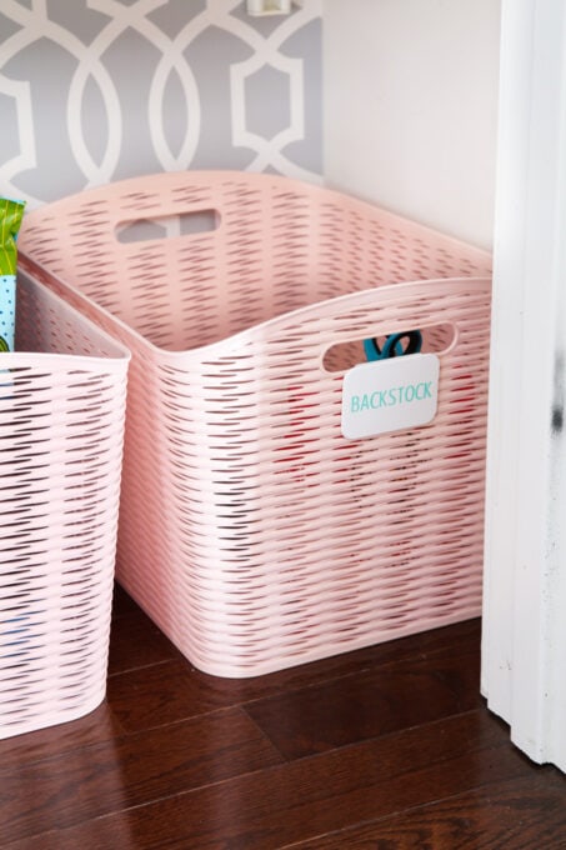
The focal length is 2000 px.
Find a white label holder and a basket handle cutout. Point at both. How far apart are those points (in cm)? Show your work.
White label holder: pixel (390, 395), depth: about 138.1 cm
Basket handle cutout: pixel (359, 355), depth: about 166.8 cm
Gap across the image: about 3.9 cm
Depth gap = 166.8 - 138.1 = 28.7 cm
Distance = sqrt(gap across the image^2 + depth gap^2) = sqrt(3.9^2 + 28.7^2) = 29.0 cm
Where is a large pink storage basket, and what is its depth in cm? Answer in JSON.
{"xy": [271, 411], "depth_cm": 134.8}
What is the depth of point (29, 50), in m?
1.58
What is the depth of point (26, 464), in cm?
128.7
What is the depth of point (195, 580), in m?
1.39
